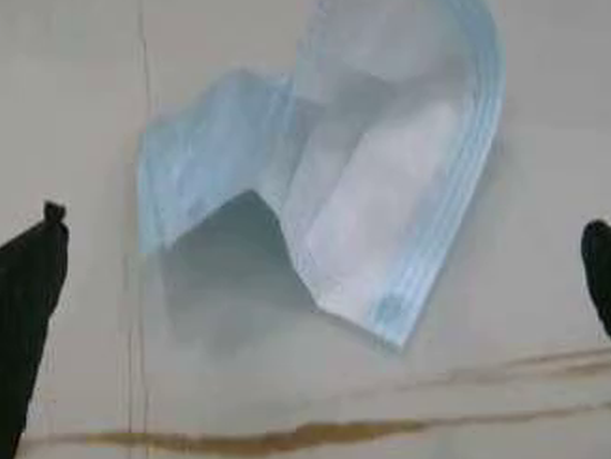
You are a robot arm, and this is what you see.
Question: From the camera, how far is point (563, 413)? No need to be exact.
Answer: 15 centimetres

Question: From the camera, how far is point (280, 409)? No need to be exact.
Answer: 15 centimetres

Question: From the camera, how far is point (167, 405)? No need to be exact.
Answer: 16 centimetres

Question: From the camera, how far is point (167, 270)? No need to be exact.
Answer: 19 centimetres

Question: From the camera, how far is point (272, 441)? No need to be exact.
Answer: 15 centimetres

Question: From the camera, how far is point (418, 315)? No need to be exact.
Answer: 17 centimetres

